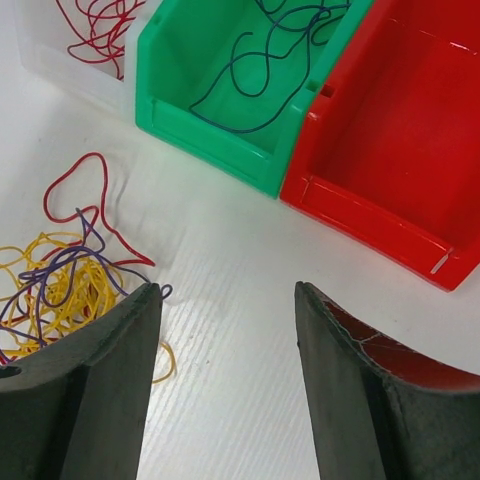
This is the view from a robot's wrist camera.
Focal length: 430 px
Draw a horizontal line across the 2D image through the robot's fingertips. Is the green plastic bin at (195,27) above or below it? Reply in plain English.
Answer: In the 2D image, the green plastic bin at (195,27) is above the robot's fingertips.
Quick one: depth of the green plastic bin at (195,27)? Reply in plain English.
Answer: I'd say 11.9 in.
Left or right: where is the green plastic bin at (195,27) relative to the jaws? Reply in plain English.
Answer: Left!
